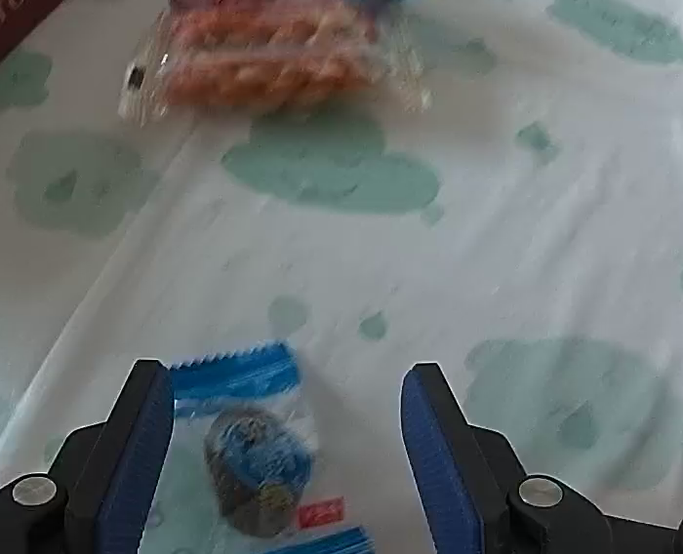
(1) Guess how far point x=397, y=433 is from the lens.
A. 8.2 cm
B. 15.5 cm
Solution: B. 15.5 cm
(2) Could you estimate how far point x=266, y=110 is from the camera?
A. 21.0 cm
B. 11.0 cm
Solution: A. 21.0 cm
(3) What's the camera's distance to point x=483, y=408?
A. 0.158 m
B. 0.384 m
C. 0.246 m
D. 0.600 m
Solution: A. 0.158 m
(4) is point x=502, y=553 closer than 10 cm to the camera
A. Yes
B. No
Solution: A. Yes
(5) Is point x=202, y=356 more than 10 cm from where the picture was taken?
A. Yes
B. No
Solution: A. Yes
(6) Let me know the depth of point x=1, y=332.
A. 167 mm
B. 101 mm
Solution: A. 167 mm
